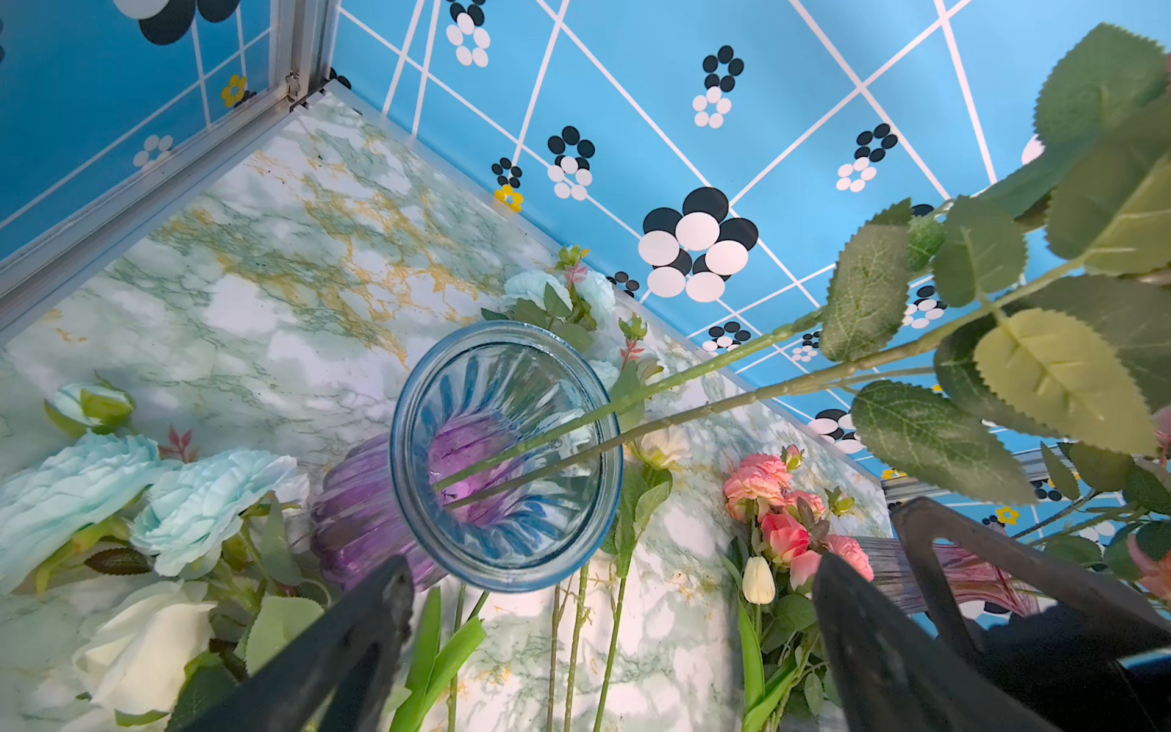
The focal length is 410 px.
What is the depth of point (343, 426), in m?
0.321
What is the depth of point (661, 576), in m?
0.451
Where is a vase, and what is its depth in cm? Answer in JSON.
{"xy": [502, 382], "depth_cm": 19.8}
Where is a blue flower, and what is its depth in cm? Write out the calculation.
Location: (197, 499)
Edges: (185, 465), (237, 531)
Size in pixels = sqrt((237 - 185)^2 + (531 - 465)^2) = 84 px
Physical size: about 4.3 cm
Distance from the camera = focal length * physical size / size in pixels = 410 * 4.3 / 84 = 21.0 cm
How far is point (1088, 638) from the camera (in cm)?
13.7
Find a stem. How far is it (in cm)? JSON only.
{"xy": [612, 646], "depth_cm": 38.0}
